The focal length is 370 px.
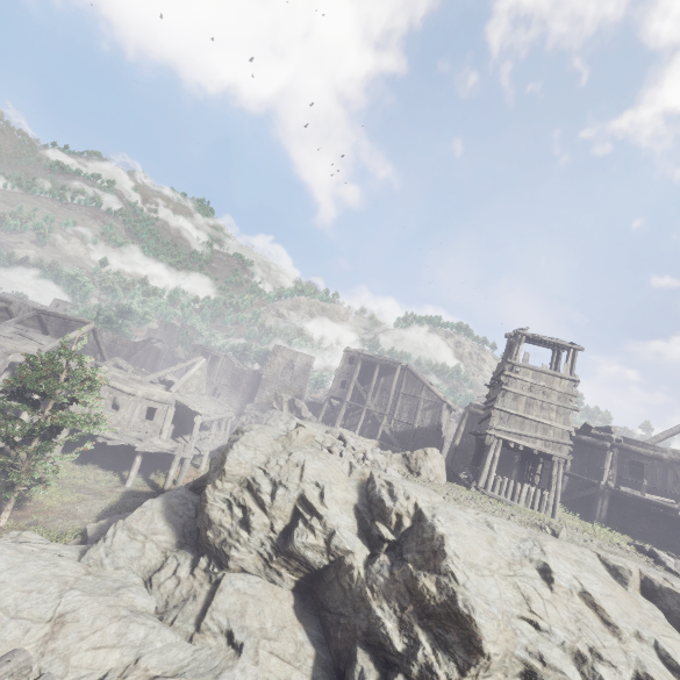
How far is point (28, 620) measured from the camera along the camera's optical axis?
9279 millimetres

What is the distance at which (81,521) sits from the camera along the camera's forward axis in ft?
56.6

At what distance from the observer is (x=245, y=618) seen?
33.0 feet

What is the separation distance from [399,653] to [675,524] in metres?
20.2

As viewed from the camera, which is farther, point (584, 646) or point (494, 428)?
point (494, 428)

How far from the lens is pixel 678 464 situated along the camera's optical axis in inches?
799

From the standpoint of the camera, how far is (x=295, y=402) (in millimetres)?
37185

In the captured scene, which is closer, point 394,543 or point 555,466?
point 394,543

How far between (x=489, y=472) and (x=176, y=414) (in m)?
21.5

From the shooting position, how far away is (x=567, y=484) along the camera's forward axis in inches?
907

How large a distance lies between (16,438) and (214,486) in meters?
18.1

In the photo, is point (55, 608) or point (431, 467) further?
point (431, 467)

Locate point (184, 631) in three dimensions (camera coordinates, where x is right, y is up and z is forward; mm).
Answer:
(-4113, -7777, 9875)

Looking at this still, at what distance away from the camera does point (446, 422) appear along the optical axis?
128 feet

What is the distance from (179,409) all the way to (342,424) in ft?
61.1

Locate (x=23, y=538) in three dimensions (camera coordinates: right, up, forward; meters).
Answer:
(-10.24, -6.51, 12.31)

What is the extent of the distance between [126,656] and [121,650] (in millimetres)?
192

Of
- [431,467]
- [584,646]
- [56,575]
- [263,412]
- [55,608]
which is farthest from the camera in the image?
[263,412]

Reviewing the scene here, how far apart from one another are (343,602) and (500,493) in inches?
394

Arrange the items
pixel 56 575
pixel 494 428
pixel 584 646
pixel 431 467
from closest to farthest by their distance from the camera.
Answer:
pixel 584 646, pixel 56 575, pixel 431 467, pixel 494 428

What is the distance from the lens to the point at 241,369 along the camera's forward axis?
5403cm

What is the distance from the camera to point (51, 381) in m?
16.1

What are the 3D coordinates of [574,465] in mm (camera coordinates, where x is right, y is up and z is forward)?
(15061, -8137, 23231)
